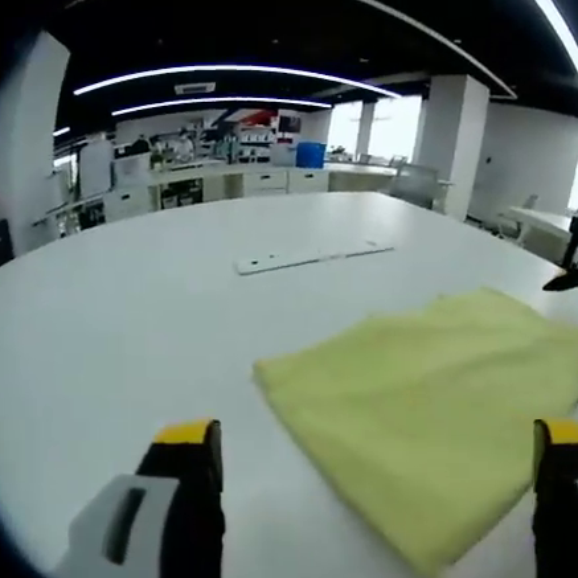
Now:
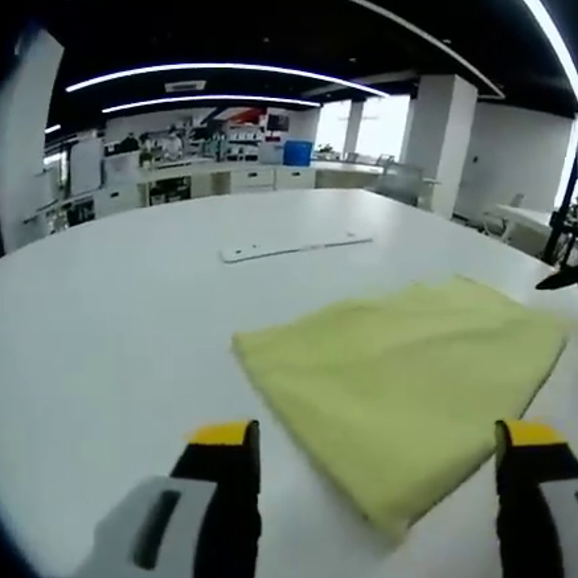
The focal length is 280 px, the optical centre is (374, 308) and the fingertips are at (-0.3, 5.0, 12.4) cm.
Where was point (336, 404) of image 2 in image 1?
[370, 442]
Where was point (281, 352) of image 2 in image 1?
[304, 382]
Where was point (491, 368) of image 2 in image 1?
[525, 393]
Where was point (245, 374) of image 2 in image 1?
[269, 408]
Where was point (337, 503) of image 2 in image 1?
[376, 546]
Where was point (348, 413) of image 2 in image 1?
[383, 452]
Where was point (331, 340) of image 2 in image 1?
[359, 367]
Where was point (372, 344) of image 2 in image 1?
[399, 369]
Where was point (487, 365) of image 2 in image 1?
[521, 391]
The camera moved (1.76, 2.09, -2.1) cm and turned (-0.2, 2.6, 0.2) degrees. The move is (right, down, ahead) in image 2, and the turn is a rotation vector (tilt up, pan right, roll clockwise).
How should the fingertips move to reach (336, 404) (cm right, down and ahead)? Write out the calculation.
Match in image 1: (370, 442)
Lens distortion: too large to triangulate
Depth: about 19.8 cm
Right of the camera: about -2.8 cm
Down from the camera: about 7.1 cm
Offset = (right, down, depth) - fingertips = (-2.8, 7.1, 19.8) - (-0.3, 5.0, 12.4) = (-2.5, 2.1, 7.4) cm
Between the fingers? no
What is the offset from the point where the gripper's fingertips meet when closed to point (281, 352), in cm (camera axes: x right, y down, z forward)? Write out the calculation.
Match in image 1: (304, 382)
Lens distortion: small
Corrected for the turn = (304, 382) rotated by (0.2, -2.6, -0.2) degrees = (291, 382)
Parallax in y = 382 - 352 = 30 px
Pixels from centre = 382 - 308 = 74 px
Depth = (focal length * move down - pixels from centre * move ahead) / parallax = (280 * 2.09 - 74 * (-2.1)) / 30 = (585.2 - (-155.4)) / 30 = 740.6 / 30 = 24.7 cm
Right of the camera: about -8.7 cm
Down from the camera: about 4.1 cm
Offset = (right, down, depth) - fingertips = (-8.7, 4.1, 24.7) - (-0.3, 5.0, 12.4) = (-8.4, -0.9, 12.3) cm
Between the fingers? no
